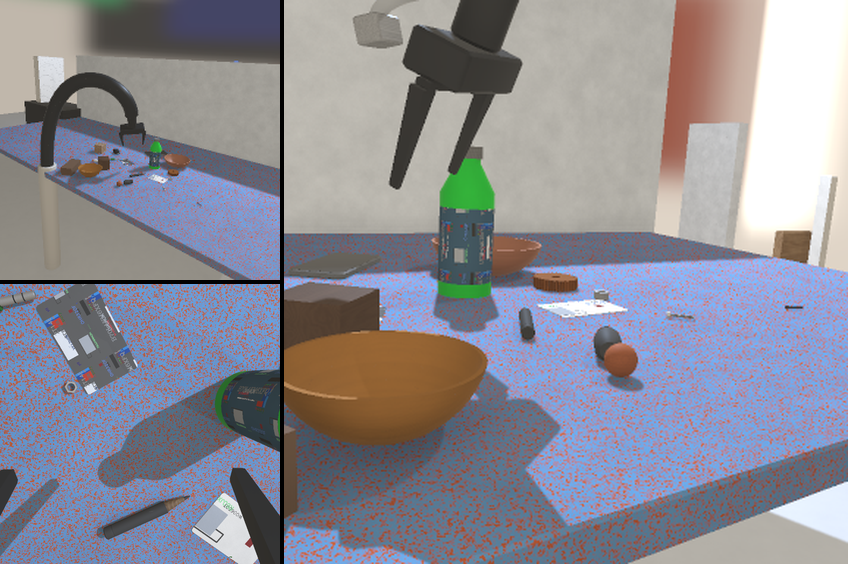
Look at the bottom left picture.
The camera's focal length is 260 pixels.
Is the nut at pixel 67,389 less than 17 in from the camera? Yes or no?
yes
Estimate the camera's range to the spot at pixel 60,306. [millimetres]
Close to 220 mm.
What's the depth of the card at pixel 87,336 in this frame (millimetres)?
The depth is 227 mm.
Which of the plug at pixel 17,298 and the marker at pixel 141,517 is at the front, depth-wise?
The plug is closest.
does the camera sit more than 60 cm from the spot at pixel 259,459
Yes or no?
no
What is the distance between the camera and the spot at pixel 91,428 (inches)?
I'd estimate 9.5 in.
